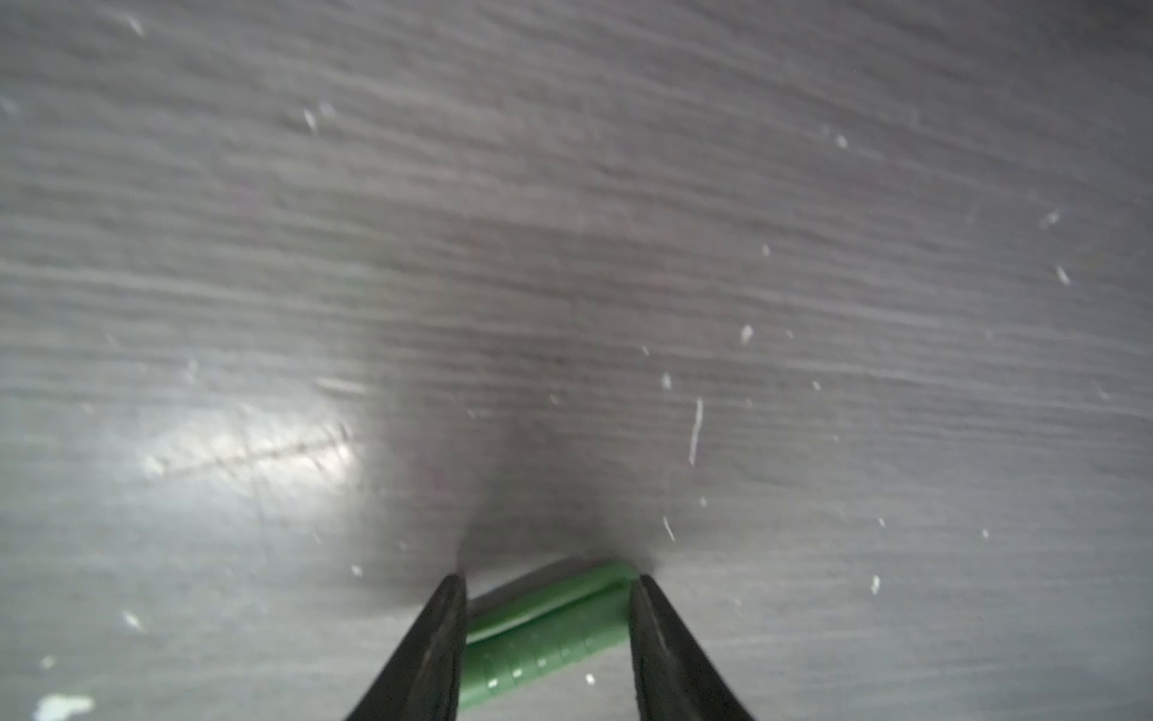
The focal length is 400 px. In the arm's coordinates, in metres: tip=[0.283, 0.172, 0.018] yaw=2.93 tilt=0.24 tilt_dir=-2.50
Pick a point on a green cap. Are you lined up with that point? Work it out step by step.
Green cap: at (542, 643)
Going straight down, the gripper lands at: (541, 567)
Offset right in the picture ≈ -0.001 m
Offset up in the picture ≈ -0.016 m
Picture right, in the arm's axes = (cos(yaw), sin(yaw)) = (cos(2.93), sin(2.93)) = (-0.978, 0.210)
Picture up, in the arm's axes = (-sin(yaw), cos(yaw)) = (-0.210, -0.978)
Move = offset right × picture right + offset up × picture up = -0.001 × (-0.978, 0.210) + (-0.016) × (-0.210, -0.978) = (0.004, 0.015) m
Goal = tip + move = (0.283, 0.172) + (0.004, 0.015) = (0.287, 0.187) m
Length of the move = √(0.004² + 0.015²) = 0.016 m
Lined up (within 0.02 m)? 0.016 < 0.02, so yes
